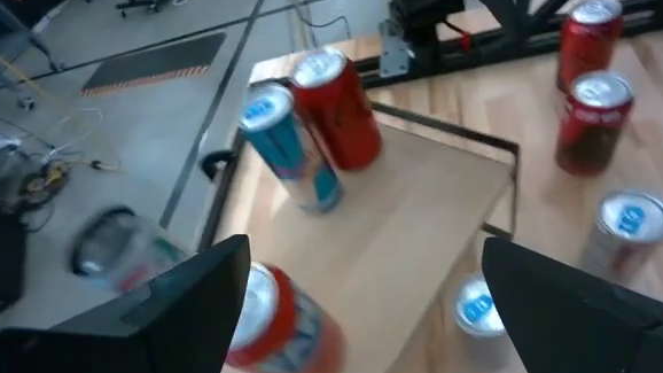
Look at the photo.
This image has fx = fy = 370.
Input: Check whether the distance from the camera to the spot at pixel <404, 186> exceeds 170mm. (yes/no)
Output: yes
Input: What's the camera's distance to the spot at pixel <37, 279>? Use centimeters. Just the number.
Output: 202.0
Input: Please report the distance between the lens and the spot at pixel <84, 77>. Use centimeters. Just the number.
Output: 333.2
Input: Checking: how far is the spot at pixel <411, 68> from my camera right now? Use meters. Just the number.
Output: 0.671
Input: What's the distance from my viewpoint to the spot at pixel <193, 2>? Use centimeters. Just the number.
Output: 356.7
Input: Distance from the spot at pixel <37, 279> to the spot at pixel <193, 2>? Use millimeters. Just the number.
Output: 2769
